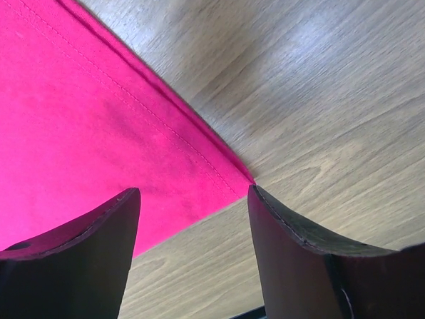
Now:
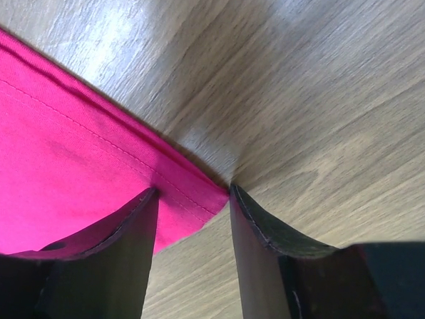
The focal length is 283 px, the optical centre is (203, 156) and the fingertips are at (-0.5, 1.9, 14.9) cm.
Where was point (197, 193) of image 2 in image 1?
[229, 176]
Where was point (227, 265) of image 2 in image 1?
[235, 248]
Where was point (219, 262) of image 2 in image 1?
[230, 245]
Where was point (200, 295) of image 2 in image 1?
[206, 278]
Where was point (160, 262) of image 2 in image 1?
[179, 242]
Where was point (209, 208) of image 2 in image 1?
[236, 191]
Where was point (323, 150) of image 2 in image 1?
[326, 151]
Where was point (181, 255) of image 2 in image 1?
[199, 235]
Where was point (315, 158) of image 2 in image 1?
[320, 157]
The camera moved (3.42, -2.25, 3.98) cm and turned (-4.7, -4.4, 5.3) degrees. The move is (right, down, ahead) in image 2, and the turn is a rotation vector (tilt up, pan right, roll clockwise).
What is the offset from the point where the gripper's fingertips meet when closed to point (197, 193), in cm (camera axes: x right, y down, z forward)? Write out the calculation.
Same point in image 1: (229, 176)
Lens distortion: small
With the camera's turn undone = (229, 176) rotated by (4.7, 4.4, -5.3) degrees = (252, 149)
Shift in x = 252 - 197 = 55 px
Pixels from centre = 252 - 203 = 49 px
Depth = (focal length * move right - pixels from centre * move ahead) / shift = (283 * 3.42 - 49 * 3.98) / 55 = (967.86 - 195.02) / 55 = 772.84 / 55 = 14.1 cm
Right of the camera = (x - centre x) * depth / focal length = (197 - 203) * 14.1 / 283 = -0.3 cm
Down from the camera = (y - centre y) * depth / focal length = (193 - 156) * 14.1 / 283 = 1.8 cm
Offset = (right, down, depth) - fingertips = (-0.3, 1.8, 14.1) - (-0.5, 1.9, 14.9) = (0.2, -0.1, -0.8) cm
Would closing now pinch that exact spot? yes
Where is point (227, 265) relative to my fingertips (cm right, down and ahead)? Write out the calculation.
Same point in image 1: (235, 248)
Lens distortion: small
With the camera's turn undone = (235, 248) rotated by (4.7, 4.4, -5.3) degrees = (264, 220)
Shift in y = 220 - 265 = -45 px
Pixels from centre = 220 - 156 = 64 px
Depth = (focal length * move down - pixels from centre * move ahead) / shift = (283 * (-2.25) - 64 * 3.98) / (-45) = (-636.75 - 254.72) / (-45) = -891.47 / (-45) = 19.8 cm
Right of the camera = (x - centre x) * depth / focal length = (227 - 203) * 19.8 / 283 = 1.7 cm
Down from the camera = (y - centre y) * depth / focal length = (265 - 156) * 19.8 / 283 = 7.6 cm
Offset = (right, down, depth) - fingertips = (1.7, 7.6, 19.8) - (-0.5, 1.9, 14.9) = (2.2, 5.7, 4.9) cm
Would closing now pinch that exact spot? no
